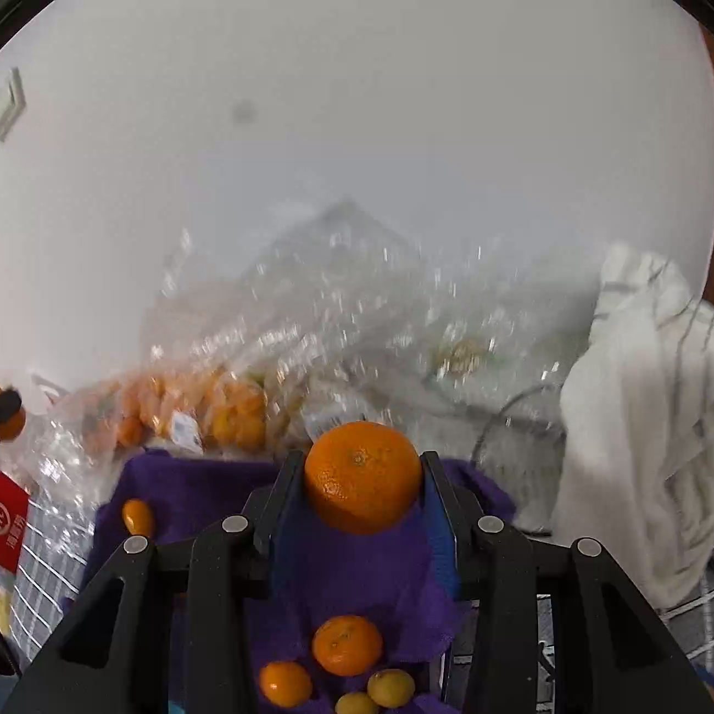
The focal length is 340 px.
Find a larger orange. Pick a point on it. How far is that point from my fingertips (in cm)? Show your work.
Where the fingertips would meet: pixel (365, 467), depth ≈ 12.9 cm
Larger orange: pixel (363, 484), depth ≈ 9.7 cm
Forward = object depth - fingertip depth = 9.7 - 12.9 = -3.2 cm
Right of the fingertips ≈ -0.1 cm
Down from the fingertips ≈ -0.4 cm
Straight-line distance = √(forward² + right² + down²) = √((-3.2)² + (-0.1)² + (-0.4)²) = 3.2 cm
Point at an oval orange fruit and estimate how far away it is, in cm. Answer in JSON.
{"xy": [138, 517], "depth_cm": 24.4}
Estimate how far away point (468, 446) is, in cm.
24.5
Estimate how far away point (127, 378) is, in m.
0.384
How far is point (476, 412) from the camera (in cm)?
25.6
